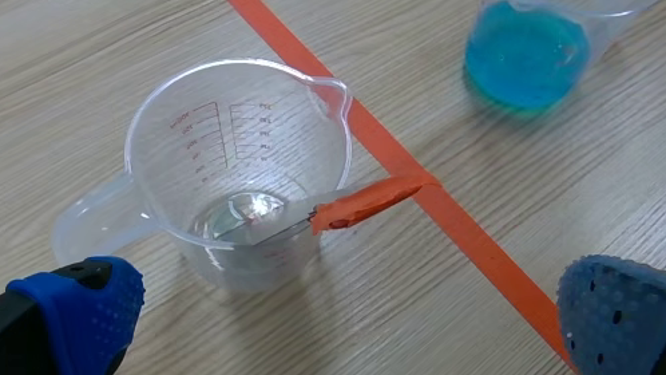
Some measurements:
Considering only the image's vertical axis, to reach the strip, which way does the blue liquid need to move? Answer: Down.
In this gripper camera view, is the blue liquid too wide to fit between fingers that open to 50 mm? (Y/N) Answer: Y.
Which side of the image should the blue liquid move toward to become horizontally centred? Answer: Left.
